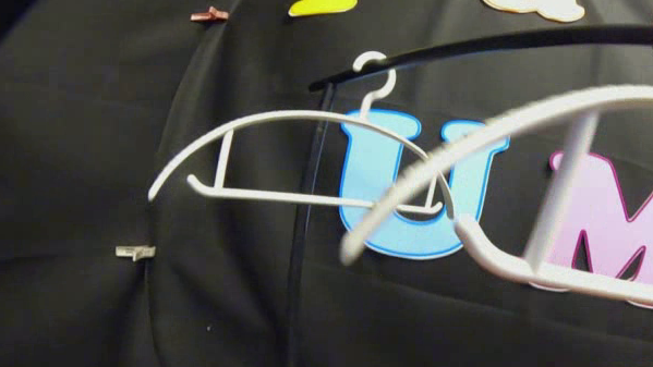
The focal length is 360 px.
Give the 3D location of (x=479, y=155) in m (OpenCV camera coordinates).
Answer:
(0.270, -0.066, 0.589)

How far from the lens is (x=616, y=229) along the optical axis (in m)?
0.465

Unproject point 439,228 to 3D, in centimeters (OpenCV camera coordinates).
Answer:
(20.5, 9.1, 60.4)

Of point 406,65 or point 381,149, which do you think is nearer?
point 406,65

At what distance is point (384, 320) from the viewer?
2.156 feet

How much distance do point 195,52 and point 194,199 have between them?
18.54 inches

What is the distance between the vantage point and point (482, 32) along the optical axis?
628 millimetres

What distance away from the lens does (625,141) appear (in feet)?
1.557

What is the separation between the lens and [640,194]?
0.453m

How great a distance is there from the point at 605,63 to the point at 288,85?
2.247 feet

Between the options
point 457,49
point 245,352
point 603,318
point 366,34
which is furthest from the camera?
point 245,352

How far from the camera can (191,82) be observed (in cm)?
89.2

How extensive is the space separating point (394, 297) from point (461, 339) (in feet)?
0.550

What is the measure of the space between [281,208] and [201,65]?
1.755 ft

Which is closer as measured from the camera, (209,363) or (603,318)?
(603,318)

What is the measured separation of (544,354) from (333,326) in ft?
1.517

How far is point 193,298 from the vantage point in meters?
0.879

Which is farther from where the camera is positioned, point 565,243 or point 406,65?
point 565,243

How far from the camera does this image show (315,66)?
771 millimetres

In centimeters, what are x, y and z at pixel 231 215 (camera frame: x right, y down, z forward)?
(-24.0, 7.6, 85.0)

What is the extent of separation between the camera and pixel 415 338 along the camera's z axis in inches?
24.53

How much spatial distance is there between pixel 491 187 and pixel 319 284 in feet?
1.388

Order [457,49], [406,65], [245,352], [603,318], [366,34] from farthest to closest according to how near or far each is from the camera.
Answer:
[245,352] → [366,34] → [603,318] → [406,65] → [457,49]
